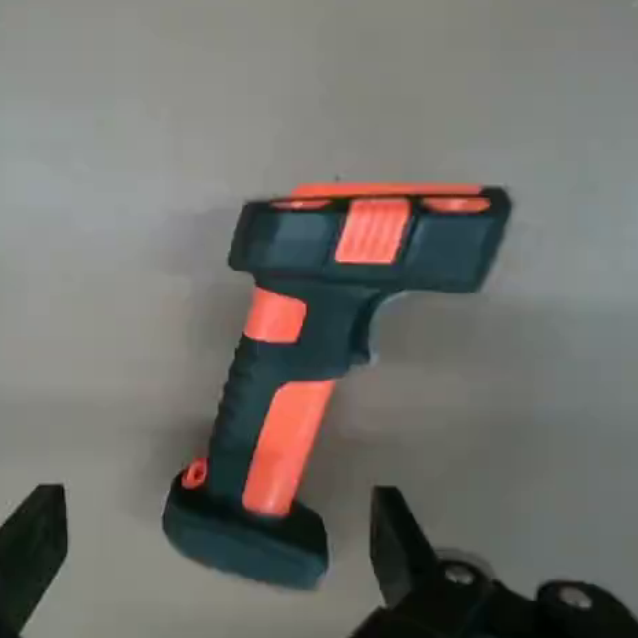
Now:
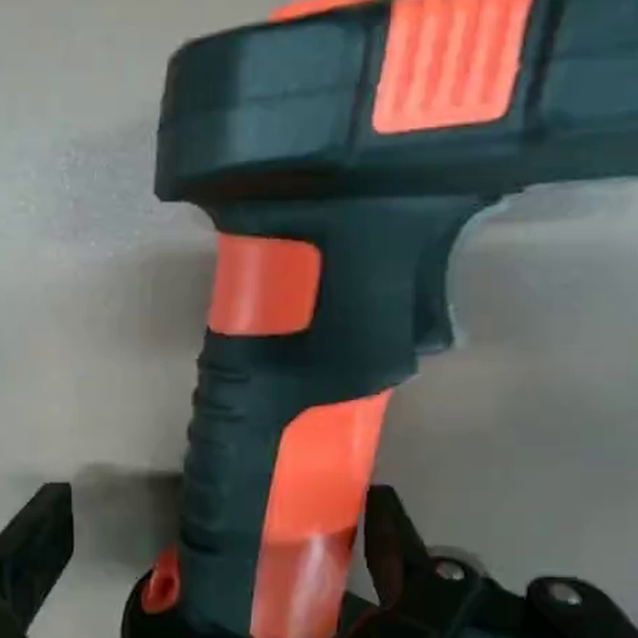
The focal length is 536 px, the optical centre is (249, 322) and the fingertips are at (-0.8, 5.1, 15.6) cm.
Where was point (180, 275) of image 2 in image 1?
[234, 303]
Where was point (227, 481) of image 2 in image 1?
[241, 415]
